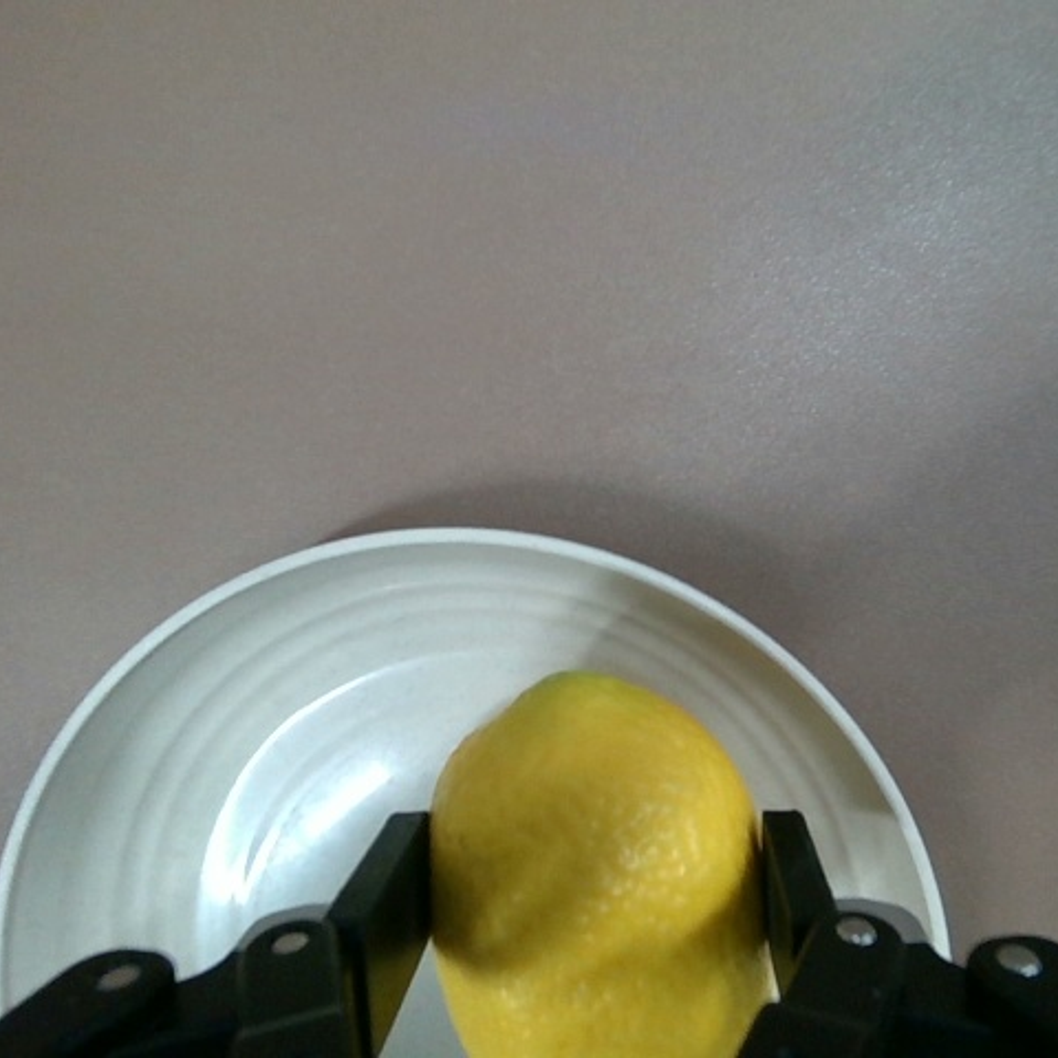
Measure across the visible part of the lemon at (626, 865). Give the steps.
Physical size ≈ 5.5 cm
Endpoints: (433, 865), (757, 865)
Size in the image = 757 − 433 = 324 px
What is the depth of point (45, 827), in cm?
17.5
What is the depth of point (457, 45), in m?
0.186
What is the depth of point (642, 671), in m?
0.183
